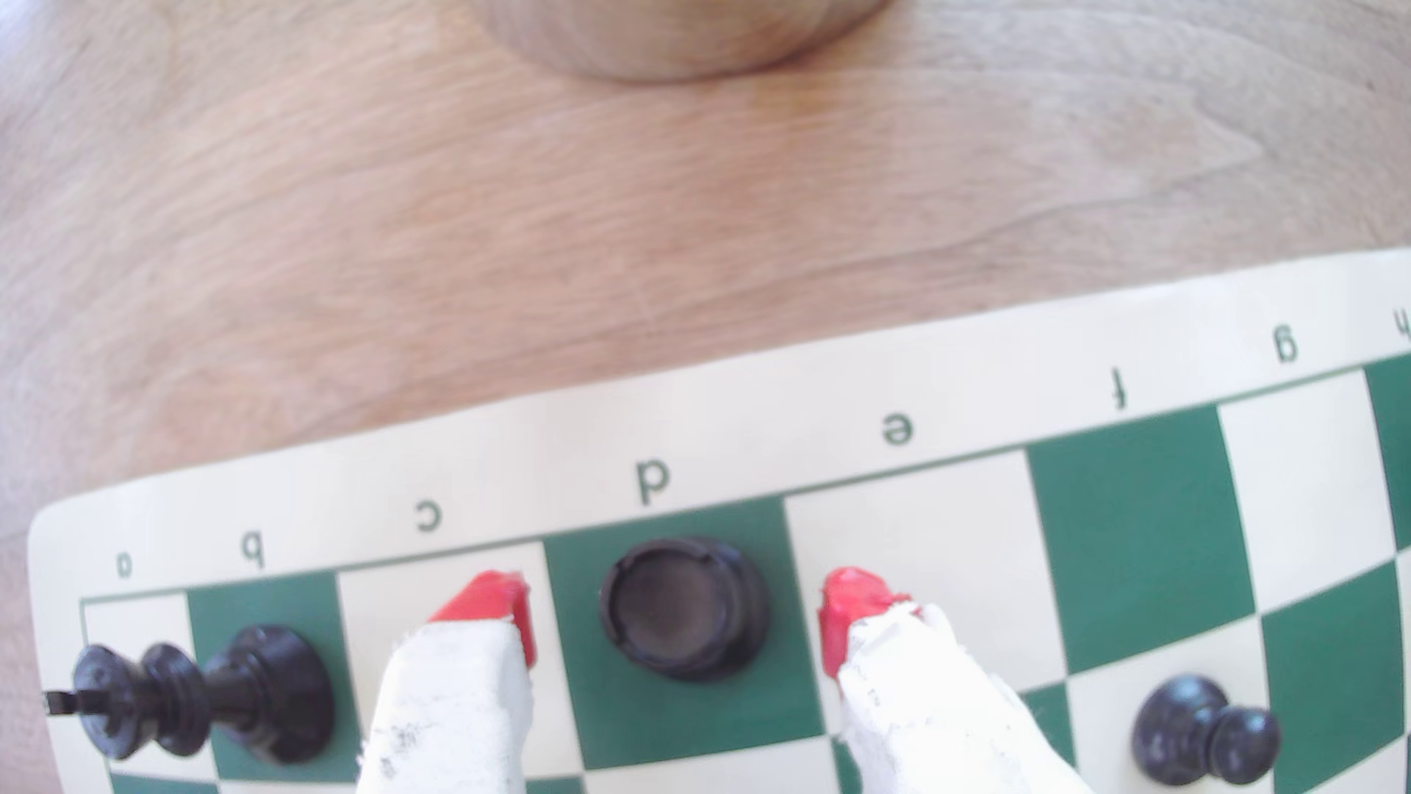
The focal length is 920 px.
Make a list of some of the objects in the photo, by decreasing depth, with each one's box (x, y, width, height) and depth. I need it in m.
- green and white chessboard: [30, 251, 1381, 543]; 0.133 m
- black chess pawn: [44, 626, 290, 138]; 0.122 m
- black chess pawn: [1132, 674, 150, 112]; 0.113 m
- black chess pawn: [600, 537, 169, 144]; 0.105 m

